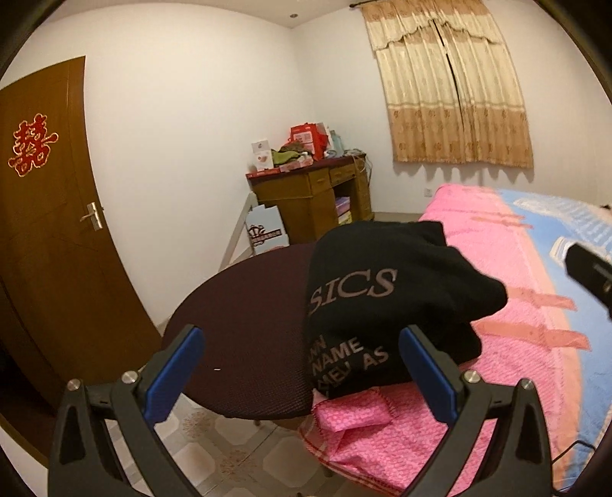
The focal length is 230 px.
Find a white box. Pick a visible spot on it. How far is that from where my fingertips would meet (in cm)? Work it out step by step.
Where the fingertips would meet: pixel (300, 321), depth ~ 13.1 cm
White box: pixel (265, 229), depth ~ 168.6 cm
Forward = object depth - fingertip depth = 168.6 - 13.1 = 155.5 cm
Right of the fingertips ~ -25.9 cm
Down from the fingertips ~ -26.8 cm
Straight-line distance = sqrt(forward**2 + right**2 + down**2) = sqrt(155.5**2 + (-25.9)**2 + (-26.8)**2) = 159.9 cm
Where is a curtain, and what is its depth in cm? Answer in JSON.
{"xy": [451, 88], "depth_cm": 125.6}
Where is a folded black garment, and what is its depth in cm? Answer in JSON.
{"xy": [386, 301], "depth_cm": 18.3}
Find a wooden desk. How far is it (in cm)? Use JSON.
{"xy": [317, 199], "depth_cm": 152.9}
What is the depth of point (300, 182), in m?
1.43
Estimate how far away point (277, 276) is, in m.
0.50
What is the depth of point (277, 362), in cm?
28.0
